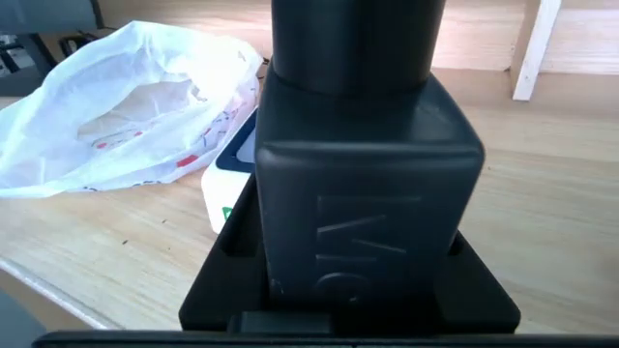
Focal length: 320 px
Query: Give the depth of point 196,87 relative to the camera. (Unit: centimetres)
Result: 50.2
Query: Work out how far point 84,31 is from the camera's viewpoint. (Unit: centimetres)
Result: 61.7
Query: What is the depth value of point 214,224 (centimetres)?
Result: 24.8
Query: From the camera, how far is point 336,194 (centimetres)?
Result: 5.5
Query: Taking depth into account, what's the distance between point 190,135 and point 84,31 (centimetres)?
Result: 48.2
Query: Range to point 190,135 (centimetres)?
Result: 33.7
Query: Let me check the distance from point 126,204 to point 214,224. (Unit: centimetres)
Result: 12.1
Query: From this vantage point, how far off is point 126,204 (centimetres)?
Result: 31.0
